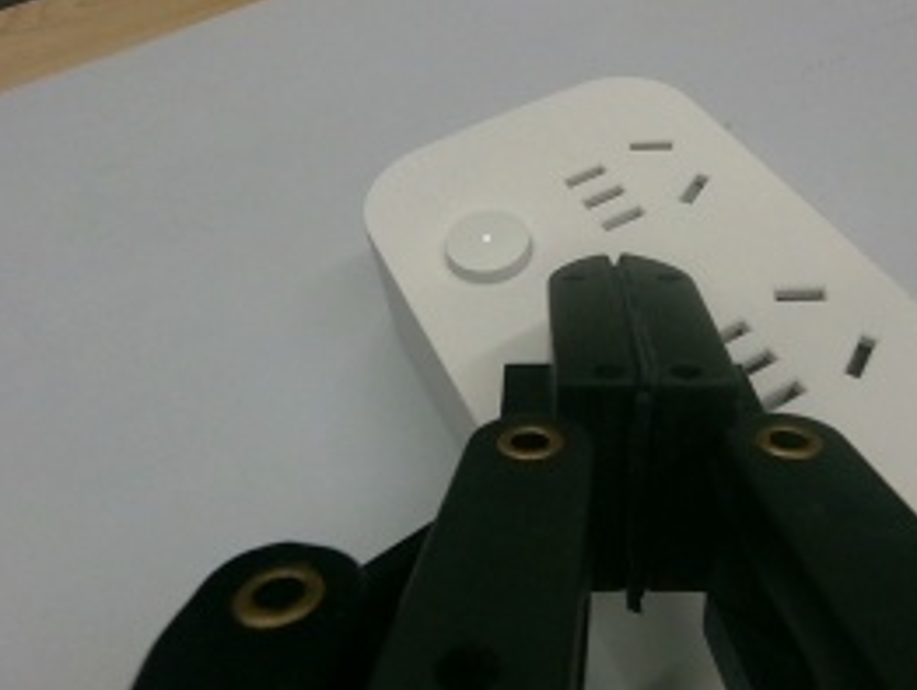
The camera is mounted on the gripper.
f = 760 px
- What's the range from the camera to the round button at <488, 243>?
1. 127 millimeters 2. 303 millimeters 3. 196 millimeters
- 1
